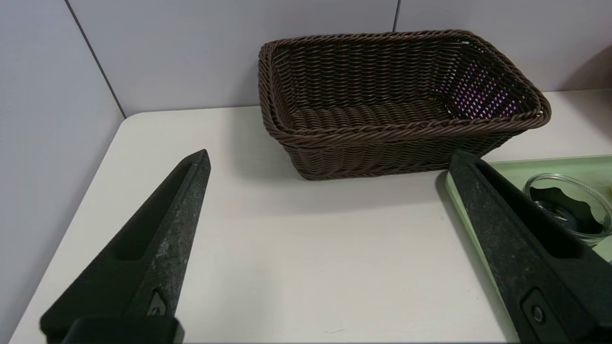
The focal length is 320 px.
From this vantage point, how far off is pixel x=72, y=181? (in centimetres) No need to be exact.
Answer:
around 38 centimetres
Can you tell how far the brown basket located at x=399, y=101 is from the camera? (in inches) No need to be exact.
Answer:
around 19 inches
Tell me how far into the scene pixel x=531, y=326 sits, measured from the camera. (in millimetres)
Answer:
around 77 millimetres
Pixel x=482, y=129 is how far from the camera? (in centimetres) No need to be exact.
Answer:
around 31 centimetres
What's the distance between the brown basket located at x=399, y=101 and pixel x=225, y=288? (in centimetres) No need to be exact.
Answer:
around 36 centimetres
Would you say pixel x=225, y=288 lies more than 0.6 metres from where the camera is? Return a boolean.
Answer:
false
